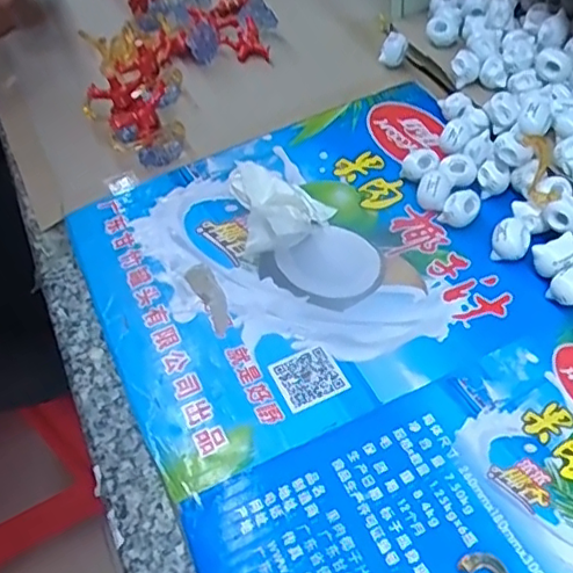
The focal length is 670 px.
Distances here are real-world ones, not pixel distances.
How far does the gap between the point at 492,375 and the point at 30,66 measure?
0.484 meters

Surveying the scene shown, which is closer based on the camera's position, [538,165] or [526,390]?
[526,390]

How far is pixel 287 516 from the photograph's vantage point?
31.8 cm

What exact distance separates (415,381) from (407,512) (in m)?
0.073

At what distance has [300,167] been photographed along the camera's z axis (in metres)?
0.490

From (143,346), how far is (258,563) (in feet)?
0.494

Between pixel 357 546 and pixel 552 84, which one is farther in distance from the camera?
pixel 552 84

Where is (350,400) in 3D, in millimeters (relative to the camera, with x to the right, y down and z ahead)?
(35, 61, 358)

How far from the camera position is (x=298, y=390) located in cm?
36.4

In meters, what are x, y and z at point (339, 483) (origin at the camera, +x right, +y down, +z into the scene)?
(0.026, 0.096, 0.327)

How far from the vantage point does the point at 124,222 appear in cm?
47.5

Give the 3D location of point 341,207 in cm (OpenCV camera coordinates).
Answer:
(3.8, -5.5, 46.5)

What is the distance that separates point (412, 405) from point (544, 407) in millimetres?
67

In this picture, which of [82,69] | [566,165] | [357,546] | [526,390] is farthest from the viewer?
[82,69]

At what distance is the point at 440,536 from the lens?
0.305 meters

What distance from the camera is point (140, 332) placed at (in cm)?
41.0

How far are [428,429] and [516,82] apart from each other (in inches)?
10.77

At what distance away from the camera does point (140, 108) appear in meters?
0.481

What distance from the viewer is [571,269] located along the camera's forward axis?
1.228ft

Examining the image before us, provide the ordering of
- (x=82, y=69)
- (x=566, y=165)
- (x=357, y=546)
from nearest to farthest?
(x=357, y=546)
(x=566, y=165)
(x=82, y=69)

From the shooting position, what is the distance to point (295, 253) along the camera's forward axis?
438mm

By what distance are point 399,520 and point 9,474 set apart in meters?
1.105
